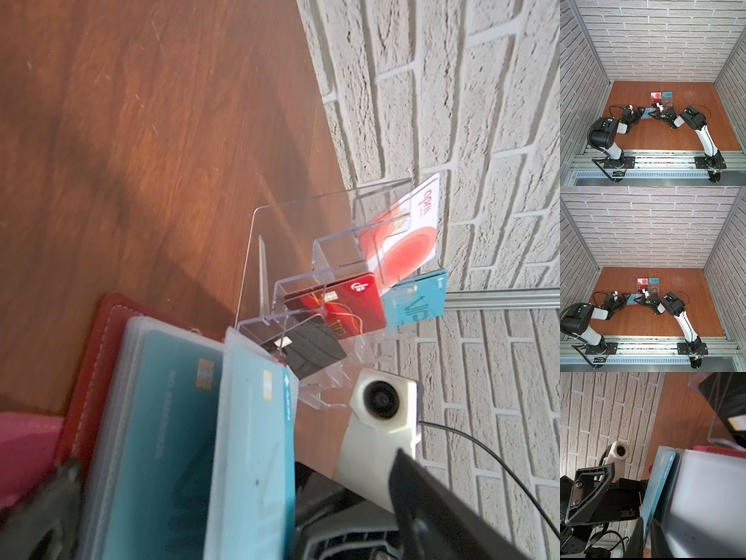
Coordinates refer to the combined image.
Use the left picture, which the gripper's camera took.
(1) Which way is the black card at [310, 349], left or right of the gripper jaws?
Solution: Right, as far as I can tell.
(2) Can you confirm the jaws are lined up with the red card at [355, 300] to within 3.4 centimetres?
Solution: nope
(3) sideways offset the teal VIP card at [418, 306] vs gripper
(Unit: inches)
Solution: That's 7.0 inches right.
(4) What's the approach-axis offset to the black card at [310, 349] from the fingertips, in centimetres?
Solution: 10.5 centimetres forward.
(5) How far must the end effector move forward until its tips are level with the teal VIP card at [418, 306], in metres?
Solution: Looks like 0.197 metres.
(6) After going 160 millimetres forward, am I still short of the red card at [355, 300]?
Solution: nope
